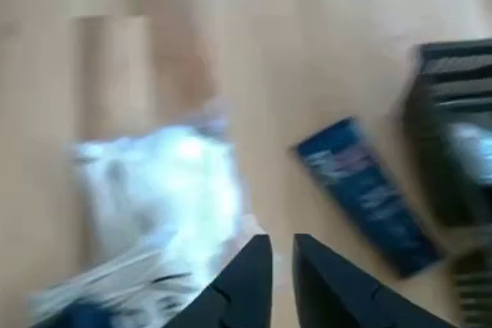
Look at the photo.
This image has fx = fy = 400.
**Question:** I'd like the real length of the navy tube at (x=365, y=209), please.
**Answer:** About 10.1 cm, I think.

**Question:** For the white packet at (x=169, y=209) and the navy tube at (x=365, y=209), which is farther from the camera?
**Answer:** I'd go with the navy tube.

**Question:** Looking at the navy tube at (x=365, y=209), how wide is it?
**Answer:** Best guess: 3.5 cm.

